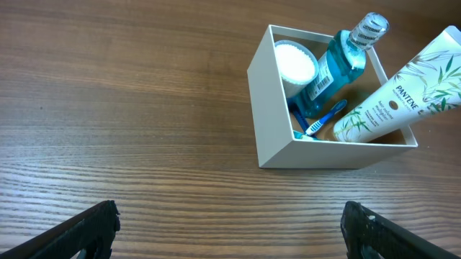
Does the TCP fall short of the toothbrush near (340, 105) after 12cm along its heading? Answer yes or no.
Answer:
yes
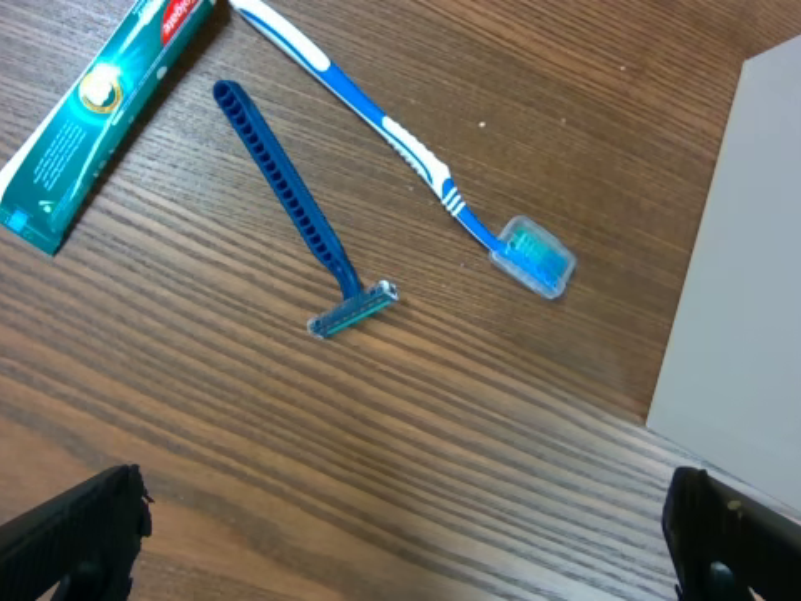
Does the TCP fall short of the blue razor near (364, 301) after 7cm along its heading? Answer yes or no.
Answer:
yes
